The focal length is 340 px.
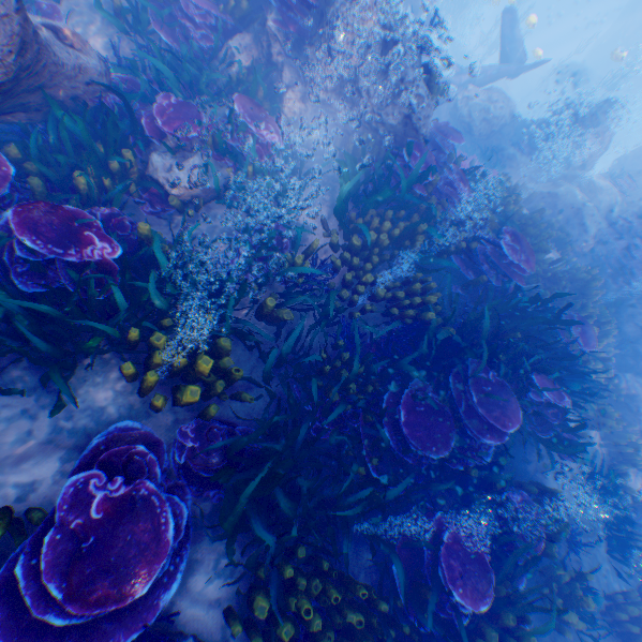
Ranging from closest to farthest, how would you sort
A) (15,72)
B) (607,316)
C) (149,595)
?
(149,595)
(15,72)
(607,316)

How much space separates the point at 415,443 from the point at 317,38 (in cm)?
681

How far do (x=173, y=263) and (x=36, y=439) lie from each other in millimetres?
2404

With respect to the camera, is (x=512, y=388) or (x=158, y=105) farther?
(x=512, y=388)

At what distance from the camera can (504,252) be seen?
599 centimetres

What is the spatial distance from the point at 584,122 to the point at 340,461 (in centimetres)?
1712

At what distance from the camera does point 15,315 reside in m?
3.29

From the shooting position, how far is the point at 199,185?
208 inches

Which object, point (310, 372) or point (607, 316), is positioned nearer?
point (310, 372)

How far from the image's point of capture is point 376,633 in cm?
406

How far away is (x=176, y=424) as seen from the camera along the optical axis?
4059 mm

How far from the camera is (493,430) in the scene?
5.15 metres

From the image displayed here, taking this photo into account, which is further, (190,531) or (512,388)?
(512,388)

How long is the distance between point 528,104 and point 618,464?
143 feet

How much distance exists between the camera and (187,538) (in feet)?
11.9

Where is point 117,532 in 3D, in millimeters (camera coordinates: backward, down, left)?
(-2913, 1789, 1721)

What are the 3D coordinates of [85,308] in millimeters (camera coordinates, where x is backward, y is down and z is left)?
(-4106, -151, 2803)

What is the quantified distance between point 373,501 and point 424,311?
2.85 meters

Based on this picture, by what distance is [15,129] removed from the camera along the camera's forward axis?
5249 millimetres

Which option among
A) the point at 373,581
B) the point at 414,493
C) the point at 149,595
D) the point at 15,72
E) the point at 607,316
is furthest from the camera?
the point at 607,316

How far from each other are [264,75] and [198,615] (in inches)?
322

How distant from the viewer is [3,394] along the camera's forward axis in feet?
10.8

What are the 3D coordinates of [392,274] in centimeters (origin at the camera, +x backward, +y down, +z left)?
(-609, -82, -128)
